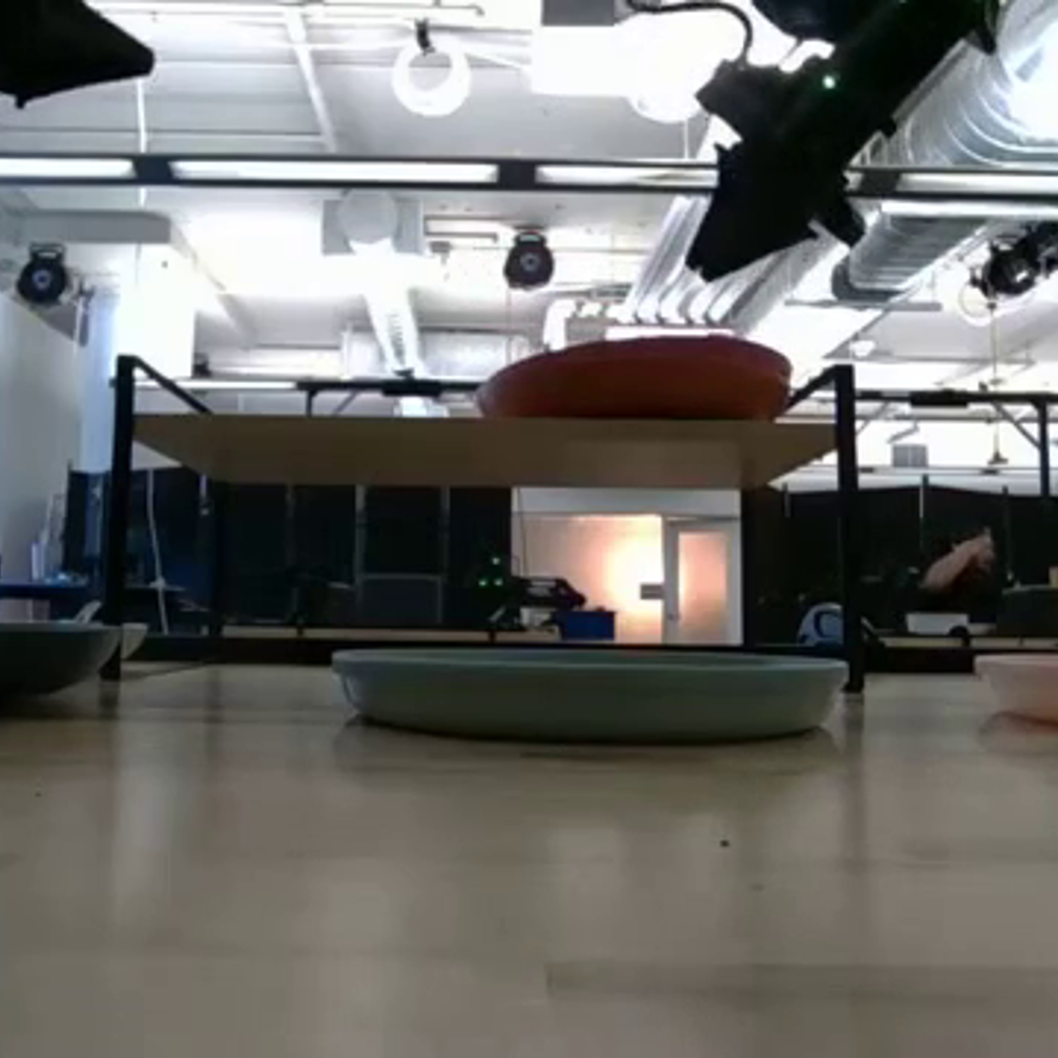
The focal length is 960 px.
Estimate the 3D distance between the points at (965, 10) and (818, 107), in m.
0.090
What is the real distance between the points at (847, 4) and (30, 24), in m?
0.484
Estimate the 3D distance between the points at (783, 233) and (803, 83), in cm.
9.1
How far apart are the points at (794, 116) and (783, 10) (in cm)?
9.3
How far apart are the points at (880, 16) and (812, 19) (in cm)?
5.2
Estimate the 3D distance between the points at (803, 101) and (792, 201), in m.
0.066
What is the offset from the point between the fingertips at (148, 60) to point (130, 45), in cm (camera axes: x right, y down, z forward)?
-0.6, -0.2, -1.3
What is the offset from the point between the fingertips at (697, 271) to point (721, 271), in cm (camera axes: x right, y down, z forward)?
1.6, 0.1, -0.2
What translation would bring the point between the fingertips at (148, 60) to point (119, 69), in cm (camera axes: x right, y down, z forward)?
-1.3, 1.1, -1.2
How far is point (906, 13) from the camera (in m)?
0.567
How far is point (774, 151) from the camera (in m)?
0.566
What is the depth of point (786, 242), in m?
0.647
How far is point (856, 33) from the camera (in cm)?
58.5
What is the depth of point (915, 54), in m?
0.573
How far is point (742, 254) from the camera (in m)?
0.655
